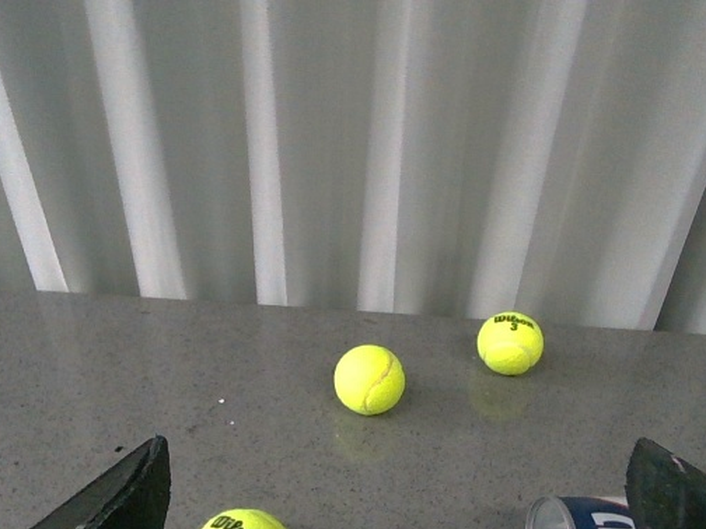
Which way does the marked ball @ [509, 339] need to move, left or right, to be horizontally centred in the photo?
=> Left.
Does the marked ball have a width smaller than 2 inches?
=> No.
